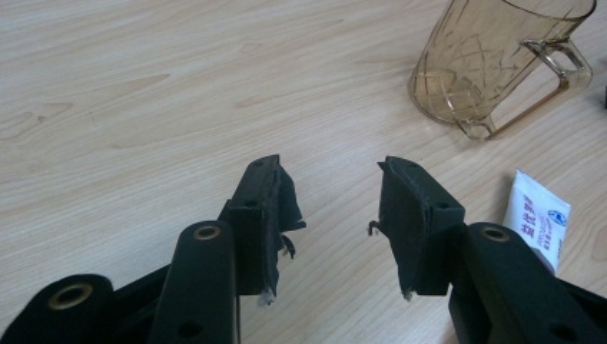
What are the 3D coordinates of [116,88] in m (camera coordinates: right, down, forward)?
(-0.140, -0.063, 0.233)

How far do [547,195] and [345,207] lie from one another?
5.76 inches

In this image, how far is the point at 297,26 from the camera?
292 millimetres

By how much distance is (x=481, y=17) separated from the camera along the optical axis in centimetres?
18.7

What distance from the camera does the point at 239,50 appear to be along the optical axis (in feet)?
0.877

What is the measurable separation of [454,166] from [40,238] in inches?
10.71

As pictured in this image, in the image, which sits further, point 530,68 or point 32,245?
point 530,68

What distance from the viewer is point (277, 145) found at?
223 mm

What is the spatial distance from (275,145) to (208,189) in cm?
5.6

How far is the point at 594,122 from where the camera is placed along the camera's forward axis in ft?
0.892

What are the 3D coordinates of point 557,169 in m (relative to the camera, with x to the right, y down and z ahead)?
(0.200, -0.001, 0.241)

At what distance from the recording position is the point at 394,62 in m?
0.282

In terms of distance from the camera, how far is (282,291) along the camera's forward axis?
176 mm

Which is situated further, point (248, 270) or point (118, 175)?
point (118, 175)

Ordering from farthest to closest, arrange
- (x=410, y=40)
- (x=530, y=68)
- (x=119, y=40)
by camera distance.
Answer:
1. (x=410, y=40)
2. (x=119, y=40)
3. (x=530, y=68)

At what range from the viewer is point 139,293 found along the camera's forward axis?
66 millimetres

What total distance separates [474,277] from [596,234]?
22.9cm

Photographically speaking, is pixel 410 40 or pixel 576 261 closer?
pixel 576 261

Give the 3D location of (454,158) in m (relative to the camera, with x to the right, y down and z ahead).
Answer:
(0.116, -0.010, 0.235)

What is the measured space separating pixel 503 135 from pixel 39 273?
0.977ft

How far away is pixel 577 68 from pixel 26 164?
33.6 centimetres

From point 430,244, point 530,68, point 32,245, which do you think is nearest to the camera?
point 430,244

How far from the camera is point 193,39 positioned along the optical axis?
0.268m
